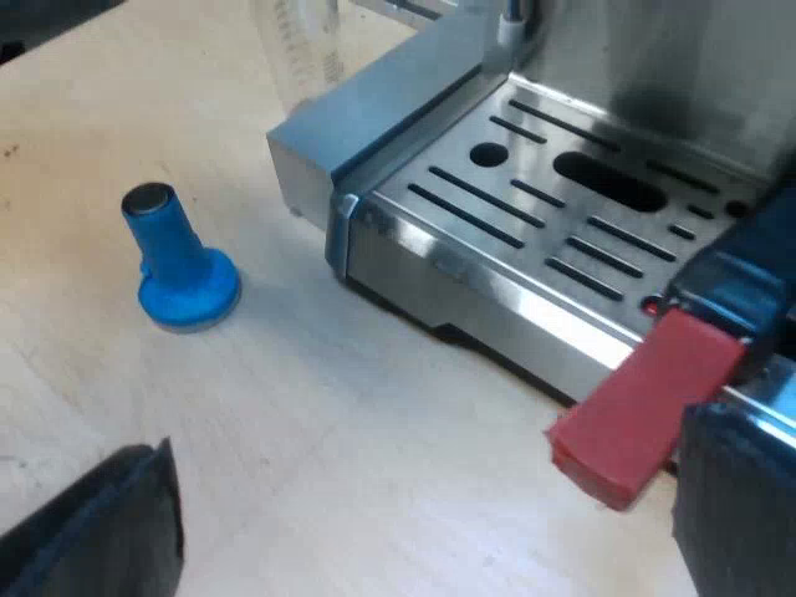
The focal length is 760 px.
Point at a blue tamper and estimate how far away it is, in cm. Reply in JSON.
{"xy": [189, 289], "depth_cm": 37.9}
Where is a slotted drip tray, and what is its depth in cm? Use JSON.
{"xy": [562, 195], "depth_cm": 34.7}
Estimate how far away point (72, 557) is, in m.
0.077
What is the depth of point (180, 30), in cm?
57.1
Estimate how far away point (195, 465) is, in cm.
33.8
